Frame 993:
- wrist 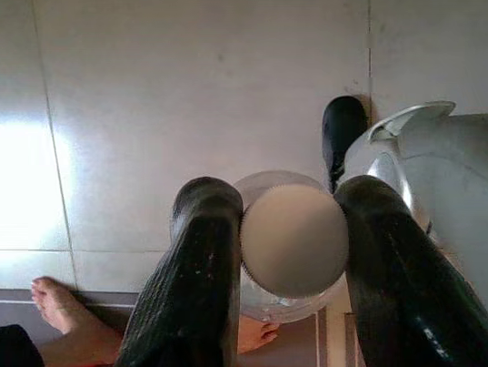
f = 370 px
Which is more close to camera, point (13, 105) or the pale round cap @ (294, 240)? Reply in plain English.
It's the pale round cap @ (294, 240).
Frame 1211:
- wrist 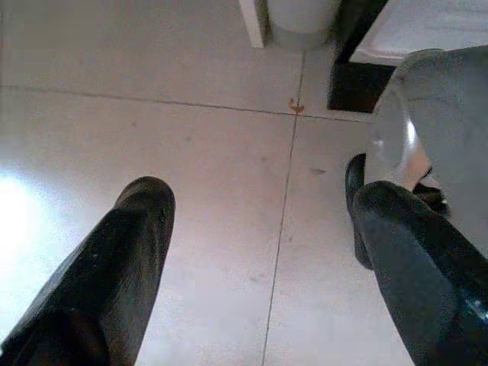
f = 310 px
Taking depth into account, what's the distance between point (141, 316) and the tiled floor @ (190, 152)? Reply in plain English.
approx 19.8 inches
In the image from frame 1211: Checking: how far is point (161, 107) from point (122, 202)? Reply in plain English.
Around 20.3 inches, point to point.
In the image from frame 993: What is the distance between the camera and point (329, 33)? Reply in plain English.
Its depth is about 23.2 inches.
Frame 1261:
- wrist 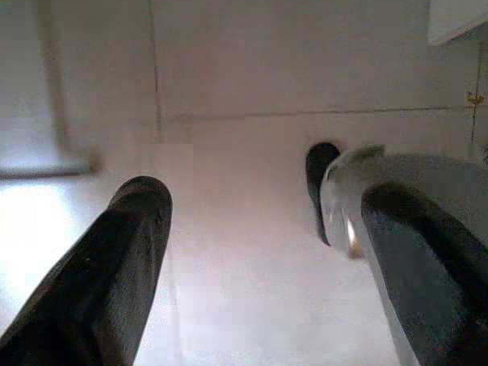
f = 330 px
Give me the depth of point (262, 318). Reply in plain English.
Somewhere near 26.2 inches.
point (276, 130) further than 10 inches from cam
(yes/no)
Yes.
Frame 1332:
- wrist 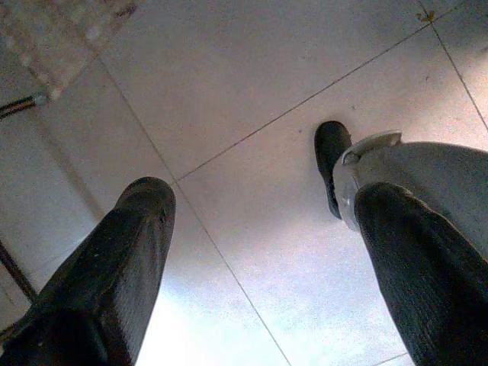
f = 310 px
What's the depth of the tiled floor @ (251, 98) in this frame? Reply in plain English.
Somewhere near 24.4 inches.
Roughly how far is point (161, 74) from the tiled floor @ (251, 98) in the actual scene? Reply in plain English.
Approximately 7.7 inches.
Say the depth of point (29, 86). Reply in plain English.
Somewhere near 26.7 inches.
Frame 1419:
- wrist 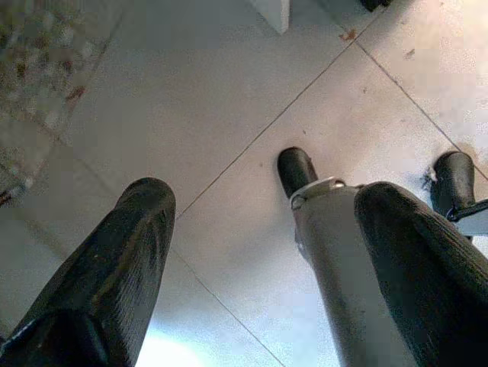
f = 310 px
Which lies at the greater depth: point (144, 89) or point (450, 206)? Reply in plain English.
Point (144, 89) is deeper.
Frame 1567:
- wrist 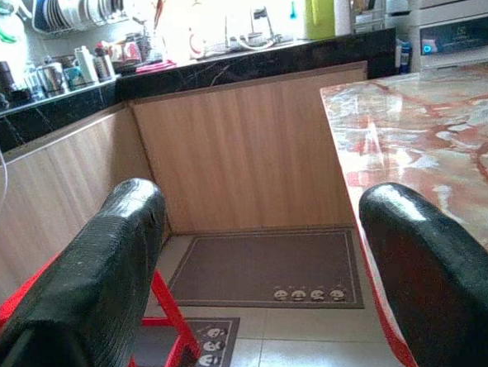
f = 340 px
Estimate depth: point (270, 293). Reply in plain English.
Depth: 45.2 inches.
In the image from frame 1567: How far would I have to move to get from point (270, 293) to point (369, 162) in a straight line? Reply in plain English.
That's roughly 34.6 inches.
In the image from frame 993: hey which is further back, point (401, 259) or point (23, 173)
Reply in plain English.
It's point (23, 173).
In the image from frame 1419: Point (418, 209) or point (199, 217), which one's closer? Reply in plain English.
Pretty sure it's point (418, 209).
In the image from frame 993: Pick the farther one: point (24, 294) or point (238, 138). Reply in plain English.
Point (24, 294) lies farther out.
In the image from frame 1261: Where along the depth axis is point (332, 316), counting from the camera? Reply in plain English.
Depth: 25.8 inches.
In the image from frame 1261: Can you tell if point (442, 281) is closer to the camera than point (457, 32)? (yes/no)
Yes.
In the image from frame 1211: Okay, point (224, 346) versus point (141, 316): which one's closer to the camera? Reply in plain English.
Pretty sure it's point (141, 316).
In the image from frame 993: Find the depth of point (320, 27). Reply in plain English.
About 23.3 inches.
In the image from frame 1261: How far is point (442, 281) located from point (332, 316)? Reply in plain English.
Approximately 25.8 inches.
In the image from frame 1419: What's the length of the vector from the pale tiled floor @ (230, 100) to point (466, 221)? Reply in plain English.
That's roughly 18.3 inches.
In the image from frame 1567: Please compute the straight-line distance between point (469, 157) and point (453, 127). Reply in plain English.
Close to 3.6 inches.
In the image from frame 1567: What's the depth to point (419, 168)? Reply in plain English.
13.3 inches from the camera.
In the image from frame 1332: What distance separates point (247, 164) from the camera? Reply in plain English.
Estimated at 25.1 inches.
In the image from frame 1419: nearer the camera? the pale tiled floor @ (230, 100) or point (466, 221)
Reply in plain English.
I'd say point (466, 221).
